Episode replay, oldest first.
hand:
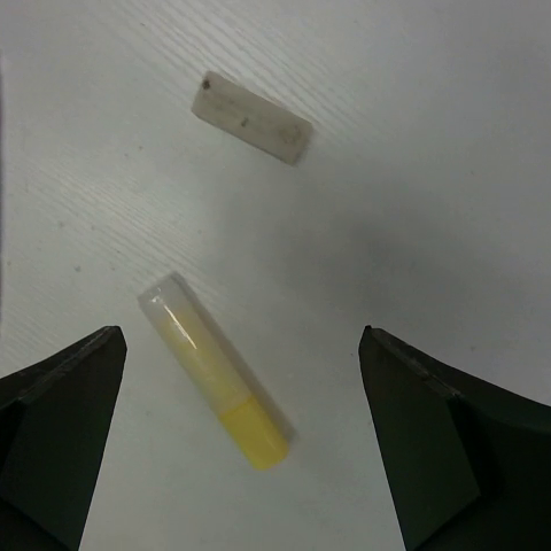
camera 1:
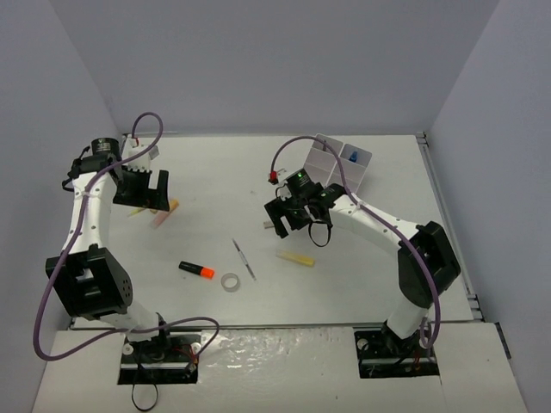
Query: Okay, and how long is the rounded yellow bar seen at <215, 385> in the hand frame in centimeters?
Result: 11.8 centimeters
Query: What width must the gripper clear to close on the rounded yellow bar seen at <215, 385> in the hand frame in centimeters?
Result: 2.7 centimeters
